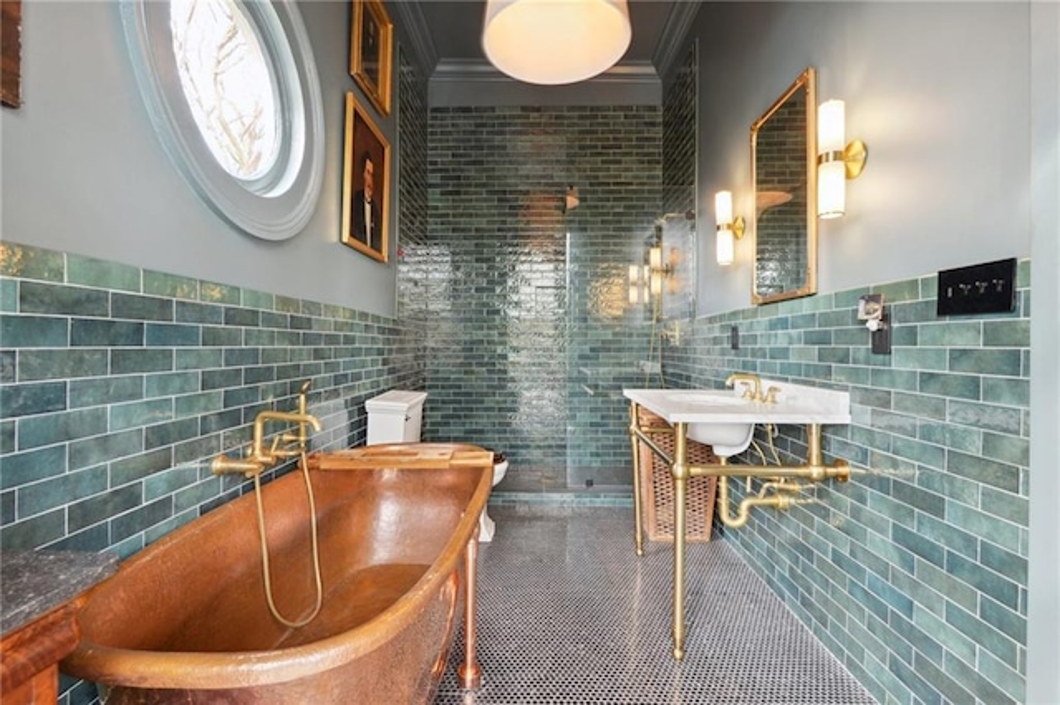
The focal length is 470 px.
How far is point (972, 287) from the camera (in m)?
1.135
